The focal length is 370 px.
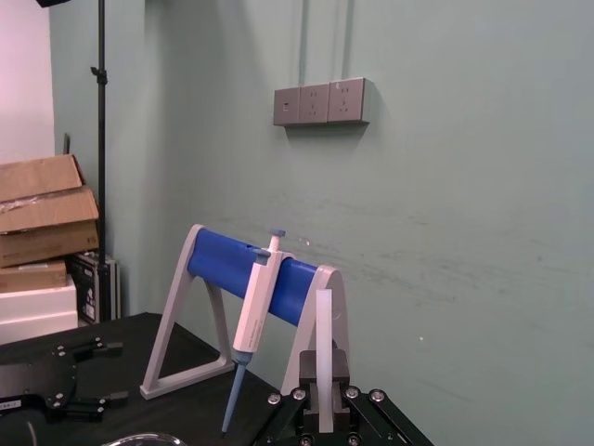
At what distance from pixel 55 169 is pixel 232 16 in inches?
42.69

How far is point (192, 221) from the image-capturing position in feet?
4.034

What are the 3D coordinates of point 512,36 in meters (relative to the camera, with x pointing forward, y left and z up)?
(0.593, -0.347, 0.315)

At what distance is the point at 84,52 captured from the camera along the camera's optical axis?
185.6 cm

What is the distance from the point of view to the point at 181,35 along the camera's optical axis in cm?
121.3

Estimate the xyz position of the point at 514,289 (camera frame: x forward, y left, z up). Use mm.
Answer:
(609, -359, -102)

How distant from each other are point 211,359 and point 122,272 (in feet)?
3.713

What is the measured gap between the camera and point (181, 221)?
50.37 inches

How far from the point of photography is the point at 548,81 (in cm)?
56.5

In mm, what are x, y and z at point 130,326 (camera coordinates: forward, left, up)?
(792, 371, -213)

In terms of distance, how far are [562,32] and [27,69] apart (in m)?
2.670

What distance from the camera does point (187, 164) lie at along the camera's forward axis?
1.230m

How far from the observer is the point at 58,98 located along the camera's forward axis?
217.7cm

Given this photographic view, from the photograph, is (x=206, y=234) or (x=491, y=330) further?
(x=491, y=330)

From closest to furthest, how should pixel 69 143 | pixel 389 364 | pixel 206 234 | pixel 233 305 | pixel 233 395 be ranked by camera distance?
pixel 233 395, pixel 206 234, pixel 389 364, pixel 233 305, pixel 69 143

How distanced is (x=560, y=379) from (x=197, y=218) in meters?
1.024

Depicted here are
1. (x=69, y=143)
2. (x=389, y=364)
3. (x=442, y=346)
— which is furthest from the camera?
(x=69, y=143)

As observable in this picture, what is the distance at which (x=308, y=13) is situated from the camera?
0.858m

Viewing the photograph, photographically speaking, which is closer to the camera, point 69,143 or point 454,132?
point 454,132

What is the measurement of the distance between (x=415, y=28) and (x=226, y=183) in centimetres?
64.6

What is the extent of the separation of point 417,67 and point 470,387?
60.9 cm

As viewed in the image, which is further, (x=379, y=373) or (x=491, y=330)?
(x=379, y=373)

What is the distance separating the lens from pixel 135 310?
1569 millimetres
